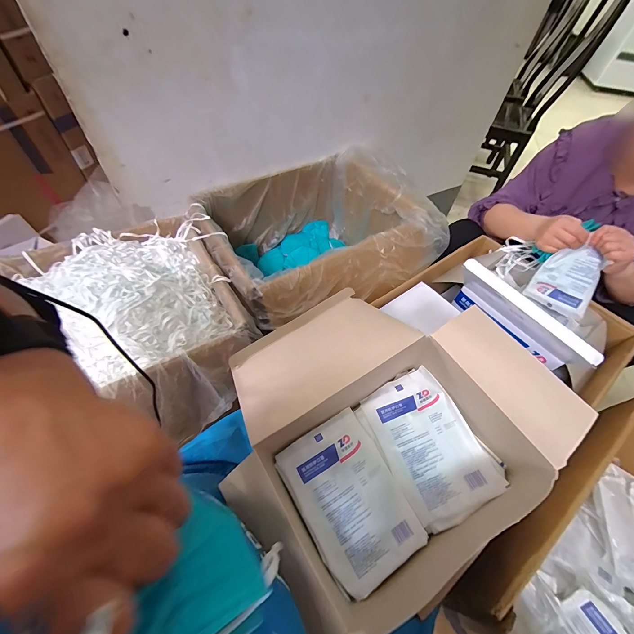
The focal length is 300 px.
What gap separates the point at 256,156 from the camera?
110.9 cm

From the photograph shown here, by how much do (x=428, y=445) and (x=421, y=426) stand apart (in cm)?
2.7

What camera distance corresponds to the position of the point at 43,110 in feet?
4.46

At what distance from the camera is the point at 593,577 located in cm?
60.3

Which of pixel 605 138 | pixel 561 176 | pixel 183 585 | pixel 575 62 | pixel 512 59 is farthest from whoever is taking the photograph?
pixel 575 62

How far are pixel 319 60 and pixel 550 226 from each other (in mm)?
826

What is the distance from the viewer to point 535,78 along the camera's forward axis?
1.95 meters

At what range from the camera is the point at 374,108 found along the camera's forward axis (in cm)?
114.4

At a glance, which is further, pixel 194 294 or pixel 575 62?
pixel 575 62

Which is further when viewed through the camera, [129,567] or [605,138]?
[605,138]

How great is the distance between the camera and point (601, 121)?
729 mm

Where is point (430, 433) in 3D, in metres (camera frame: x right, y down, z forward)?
(0.164, 0.169, 0.432)

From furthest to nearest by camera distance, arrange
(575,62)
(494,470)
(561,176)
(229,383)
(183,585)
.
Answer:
(575,62), (561,176), (229,383), (494,470), (183,585)

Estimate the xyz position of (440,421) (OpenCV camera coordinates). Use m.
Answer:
(0.181, 0.154, 0.438)

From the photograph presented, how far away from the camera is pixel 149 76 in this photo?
0.72 metres

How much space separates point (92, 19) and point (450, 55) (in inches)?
45.95

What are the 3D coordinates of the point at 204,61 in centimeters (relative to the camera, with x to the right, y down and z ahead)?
(-28.6, -65.0, 76.0)

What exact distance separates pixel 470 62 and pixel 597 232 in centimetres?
97.7

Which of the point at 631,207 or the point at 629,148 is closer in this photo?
the point at 629,148

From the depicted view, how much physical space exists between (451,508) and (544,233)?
2.001ft

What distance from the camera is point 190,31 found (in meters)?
0.68

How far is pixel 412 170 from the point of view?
1480mm

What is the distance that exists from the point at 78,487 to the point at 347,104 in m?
1.31
